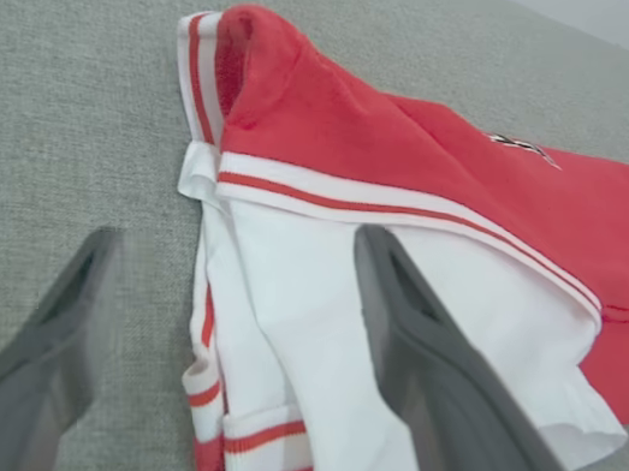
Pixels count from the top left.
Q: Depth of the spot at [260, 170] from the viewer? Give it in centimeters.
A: I'd estimate 18.6 cm.
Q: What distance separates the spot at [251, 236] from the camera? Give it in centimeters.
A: 18.0 cm, roughly.
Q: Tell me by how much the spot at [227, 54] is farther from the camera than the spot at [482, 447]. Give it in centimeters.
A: The gap is 11.7 cm.
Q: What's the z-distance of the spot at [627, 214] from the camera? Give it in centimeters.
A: Its depth is about 33.5 cm.
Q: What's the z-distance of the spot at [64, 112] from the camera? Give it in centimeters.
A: The camera is 17.7 cm from the spot at [64, 112].
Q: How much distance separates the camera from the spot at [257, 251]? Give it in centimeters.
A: I'd estimate 17.8 cm.
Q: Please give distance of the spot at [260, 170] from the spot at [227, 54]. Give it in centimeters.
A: That's roughly 4.1 cm.
